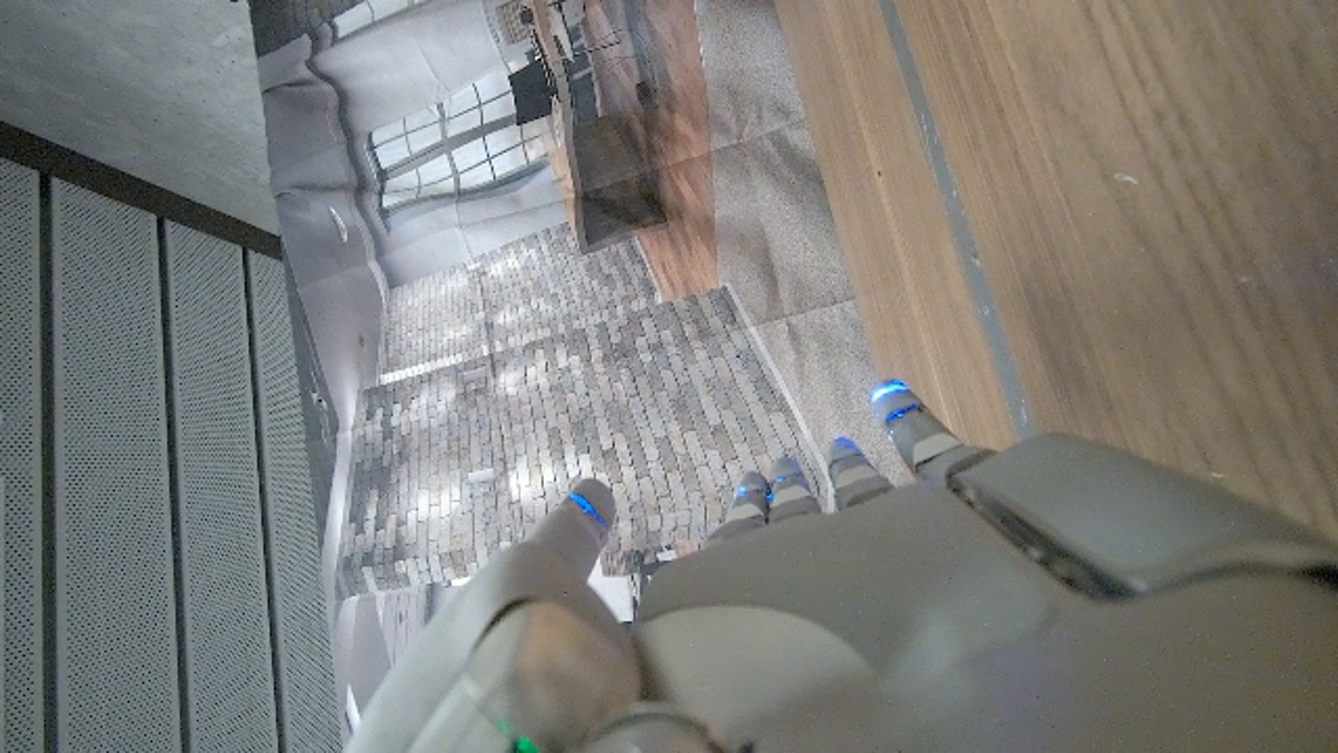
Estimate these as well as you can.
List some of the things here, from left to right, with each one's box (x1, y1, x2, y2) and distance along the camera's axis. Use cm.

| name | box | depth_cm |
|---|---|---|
| grey perforated panel | [167, 224, 278, 751] | 113.8 |
| grey perforated panel | [249, 253, 341, 751] | 128.5 |

